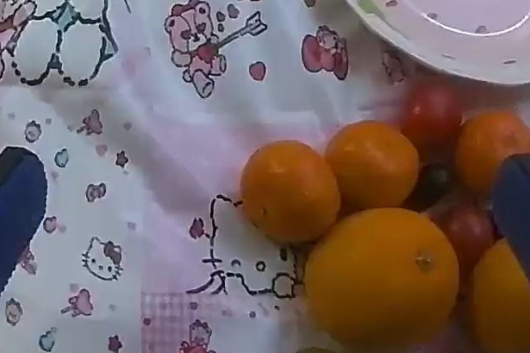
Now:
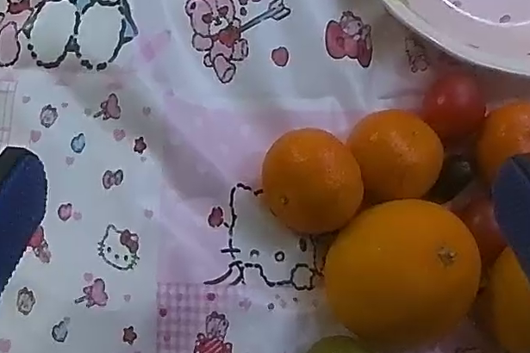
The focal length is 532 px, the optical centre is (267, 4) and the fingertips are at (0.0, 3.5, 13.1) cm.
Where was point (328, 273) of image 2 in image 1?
[309, 281]
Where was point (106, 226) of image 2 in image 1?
[90, 238]
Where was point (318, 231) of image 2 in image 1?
[298, 240]
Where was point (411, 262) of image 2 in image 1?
[392, 268]
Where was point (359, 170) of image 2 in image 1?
[336, 180]
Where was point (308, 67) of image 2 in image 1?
[285, 81]
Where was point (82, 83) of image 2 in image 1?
[64, 99]
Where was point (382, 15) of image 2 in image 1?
[358, 28]
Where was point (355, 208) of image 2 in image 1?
[333, 218]
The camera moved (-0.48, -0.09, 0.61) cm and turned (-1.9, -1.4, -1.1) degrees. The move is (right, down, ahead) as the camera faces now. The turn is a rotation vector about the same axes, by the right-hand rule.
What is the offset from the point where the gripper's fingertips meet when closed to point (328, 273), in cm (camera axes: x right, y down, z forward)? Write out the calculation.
Match in image 1: (309, 281)
Lens distortion: too large to triangulate
Depth by eye ≈ 18.8 cm
Right of the camera ≈ 2.4 cm
Down from the camera ≈ 10.5 cm
From the fingertips = (right, down, depth) − fingertips = (2.4, 10.5, 18.8) − (0.0, 3.5, 13.1) = (2.4, 7.0, 5.7) cm
Between the fingers? no
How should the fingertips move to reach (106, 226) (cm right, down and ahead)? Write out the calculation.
Match in image 1: (90, 238)
Lens distortion: too large to triangulate
Depth by eye ≈ 19.7 cm
Right of the camera ≈ -6.6 cm
Down from the camera ≈ 9.1 cm
From the fingertips = (right, down, depth) − fingertips = (-6.6, 9.1, 19.7) − (0.0, 3.5, 13.1) = (-6.6, 5.6, 6.6) cm
Between the fingers? no
